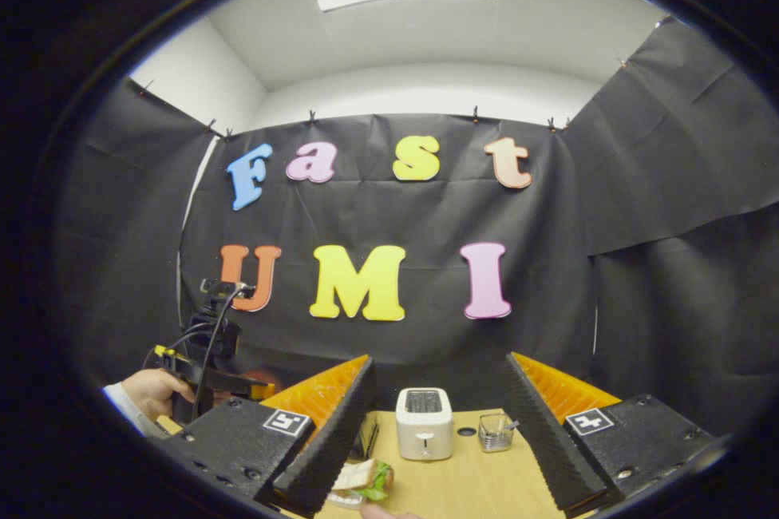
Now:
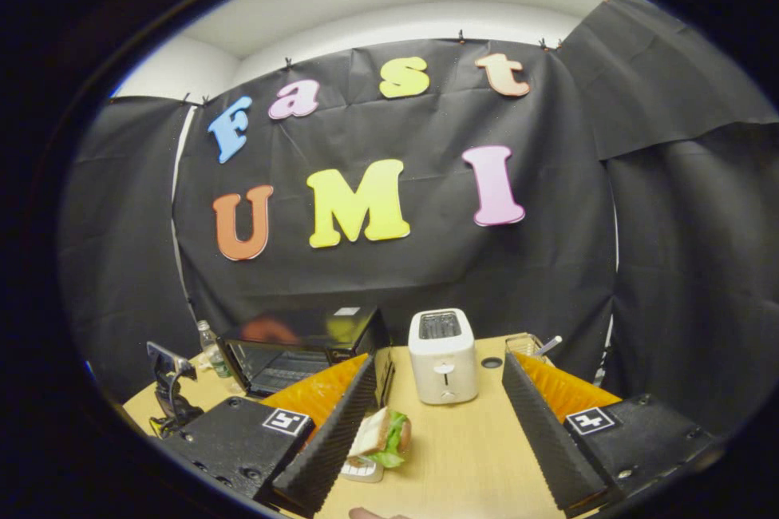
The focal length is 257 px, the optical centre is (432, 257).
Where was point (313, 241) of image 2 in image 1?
[313, 310]
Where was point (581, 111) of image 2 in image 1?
[577, 203]
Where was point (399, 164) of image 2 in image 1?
[401, 252]
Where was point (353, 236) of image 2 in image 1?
[351, 313]
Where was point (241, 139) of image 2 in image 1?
[257, 190]
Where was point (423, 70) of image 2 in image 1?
[435, 153]
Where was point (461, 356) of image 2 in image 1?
[440, 427]
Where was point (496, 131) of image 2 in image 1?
[494, 226]
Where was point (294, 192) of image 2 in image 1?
[301, 260]
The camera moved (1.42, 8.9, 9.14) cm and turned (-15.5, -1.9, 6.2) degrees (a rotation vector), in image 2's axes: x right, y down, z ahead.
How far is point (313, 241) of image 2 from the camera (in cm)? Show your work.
Match in image 1: (313, 310)
Lens distortion: too large to triangulate
Depth ≈ 82.1 cm
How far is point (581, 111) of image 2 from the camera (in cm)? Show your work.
Match in image 1: (577, 203)
Lens distortion: too large to triangulate
Depth ≈ 71.3 cm
